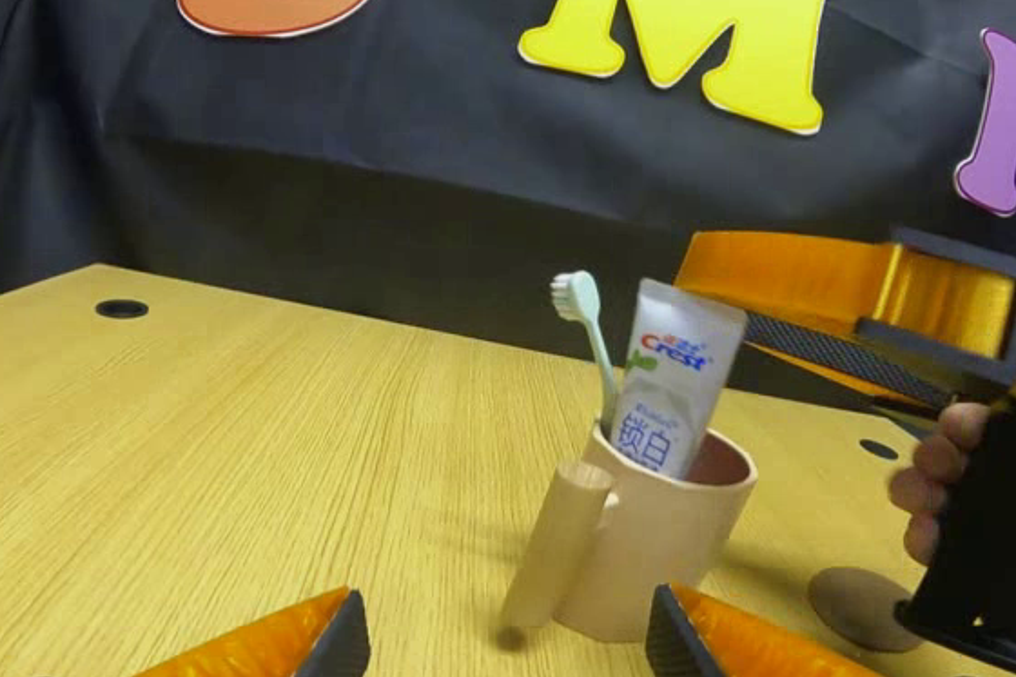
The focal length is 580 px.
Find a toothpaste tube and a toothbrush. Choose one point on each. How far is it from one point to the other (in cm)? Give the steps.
Toothpaste tube: pixel (683, 325), depth ≈ 17.9 cm
Toothbrush: pixel (570, 289), depth ≈ 19.0 cm
Difference in the image plane ≈ 3.8 cm
Depth difference = 19.0 - 17.9 = 1.1 cm
Straight-line distance = √(difference in the image plane² + depth difference²) = √(3.8² + 1.1²) = 4.0 cm
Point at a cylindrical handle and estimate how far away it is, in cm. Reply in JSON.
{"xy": [577, 483], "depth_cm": 17.9}
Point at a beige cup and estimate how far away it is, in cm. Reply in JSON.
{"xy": [666, 525], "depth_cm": 19.5}
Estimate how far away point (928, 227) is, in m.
0.553
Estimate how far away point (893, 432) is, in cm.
61.5
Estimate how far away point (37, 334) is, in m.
0.338
